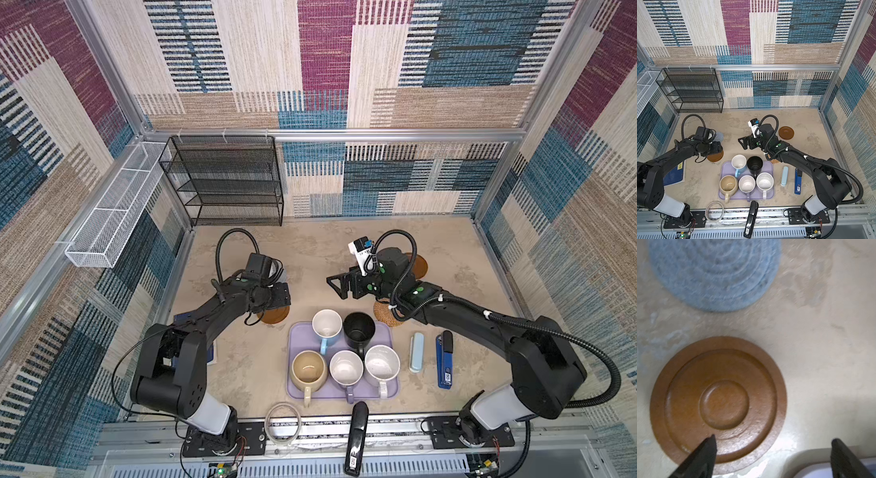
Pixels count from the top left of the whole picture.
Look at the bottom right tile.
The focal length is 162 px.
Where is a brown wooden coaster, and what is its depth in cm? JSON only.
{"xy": [718, 403], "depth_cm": 14.0}
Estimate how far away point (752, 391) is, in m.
0.145
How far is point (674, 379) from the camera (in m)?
0.125
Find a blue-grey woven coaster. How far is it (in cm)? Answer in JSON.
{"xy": [713, 261], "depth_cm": 13.0}
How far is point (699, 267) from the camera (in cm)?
12.8
